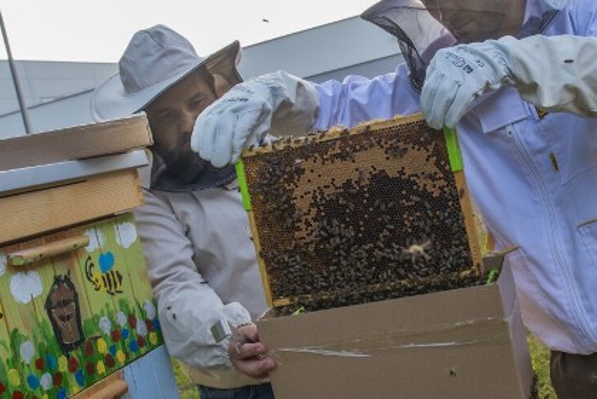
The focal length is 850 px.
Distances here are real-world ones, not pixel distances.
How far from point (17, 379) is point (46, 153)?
1.65ft

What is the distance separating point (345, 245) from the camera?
1730 millimetres

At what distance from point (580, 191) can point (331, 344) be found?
2.17 feet

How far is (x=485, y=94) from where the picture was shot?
1.76 meters

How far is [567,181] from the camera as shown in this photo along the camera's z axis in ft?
6.08

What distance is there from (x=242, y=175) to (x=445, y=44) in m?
0.68

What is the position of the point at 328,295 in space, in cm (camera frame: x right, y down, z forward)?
(6, 20, 175)

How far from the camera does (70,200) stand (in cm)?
190

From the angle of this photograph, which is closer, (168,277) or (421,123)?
(421,123)

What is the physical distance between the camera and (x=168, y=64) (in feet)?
8.07

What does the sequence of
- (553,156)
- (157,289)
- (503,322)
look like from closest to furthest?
(503,322) < (553,156) < (157,289)

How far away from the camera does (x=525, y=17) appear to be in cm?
200

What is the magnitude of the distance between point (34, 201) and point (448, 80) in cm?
88

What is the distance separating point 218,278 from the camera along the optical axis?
2370mm

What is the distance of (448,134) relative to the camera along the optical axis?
1.65 meters

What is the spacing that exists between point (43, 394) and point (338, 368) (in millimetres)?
585

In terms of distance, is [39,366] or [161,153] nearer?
[39,366]

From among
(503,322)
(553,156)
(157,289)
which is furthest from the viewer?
(157,289)

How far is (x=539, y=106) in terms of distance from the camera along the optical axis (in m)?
1.64

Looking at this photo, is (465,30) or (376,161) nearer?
(376,161)

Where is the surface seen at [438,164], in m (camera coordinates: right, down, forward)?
(0.28, -0.07, 1.67)

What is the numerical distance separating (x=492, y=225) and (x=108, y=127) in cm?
92

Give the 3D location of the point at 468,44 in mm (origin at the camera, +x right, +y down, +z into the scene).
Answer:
(351, -321, 1729)
